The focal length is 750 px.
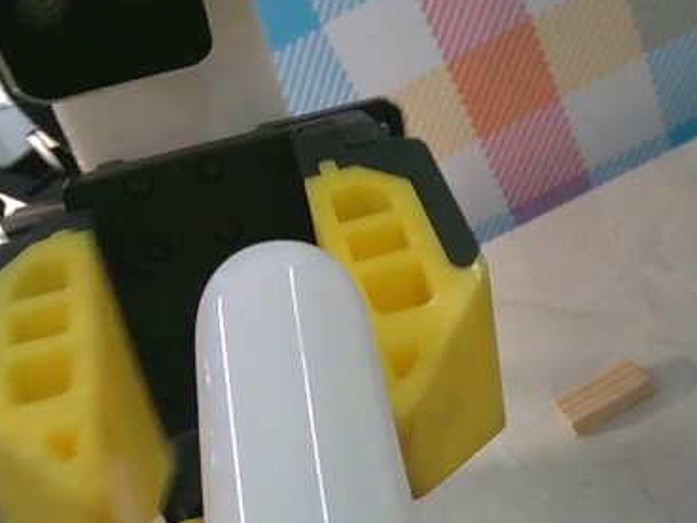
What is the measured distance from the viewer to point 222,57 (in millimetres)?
168

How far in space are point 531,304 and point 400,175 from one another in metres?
0.514

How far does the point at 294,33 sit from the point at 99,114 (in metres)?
0.557

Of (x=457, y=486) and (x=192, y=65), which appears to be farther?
(x=457, y=486)

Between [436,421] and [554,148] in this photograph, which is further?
[554,148]

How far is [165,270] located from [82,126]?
3.9cm

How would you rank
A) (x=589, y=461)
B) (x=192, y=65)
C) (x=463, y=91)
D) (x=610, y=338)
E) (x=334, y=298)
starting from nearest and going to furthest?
(x=334, y=298), (x=192, y=65), (x=589, y=461), (x=610, y=338), (x=463, y=91)

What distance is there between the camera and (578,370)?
0.550 metres

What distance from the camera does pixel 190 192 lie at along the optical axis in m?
0.163

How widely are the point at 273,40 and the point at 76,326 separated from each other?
616mm

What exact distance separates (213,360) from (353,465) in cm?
2.0

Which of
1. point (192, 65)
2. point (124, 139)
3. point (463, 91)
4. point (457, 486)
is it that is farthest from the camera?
point (463, 91)

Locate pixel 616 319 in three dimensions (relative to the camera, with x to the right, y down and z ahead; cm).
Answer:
(20.3, 4.4, 57.3)

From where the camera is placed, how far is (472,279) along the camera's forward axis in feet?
0.394

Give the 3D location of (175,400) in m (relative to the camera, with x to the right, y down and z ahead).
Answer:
(-0.040, 0.032, 0.171)

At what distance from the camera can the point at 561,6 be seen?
71.3 cm

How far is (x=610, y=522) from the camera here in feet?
1.438

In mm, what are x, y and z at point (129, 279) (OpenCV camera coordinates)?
(-49, 4, 165)

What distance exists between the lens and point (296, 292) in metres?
0.082

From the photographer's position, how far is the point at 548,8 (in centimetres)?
71.2

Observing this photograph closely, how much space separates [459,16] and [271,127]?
1.900ft

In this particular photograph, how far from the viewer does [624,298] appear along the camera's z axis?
59.0 centimetres

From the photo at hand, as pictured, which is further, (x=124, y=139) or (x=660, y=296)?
(x=660, y=296)
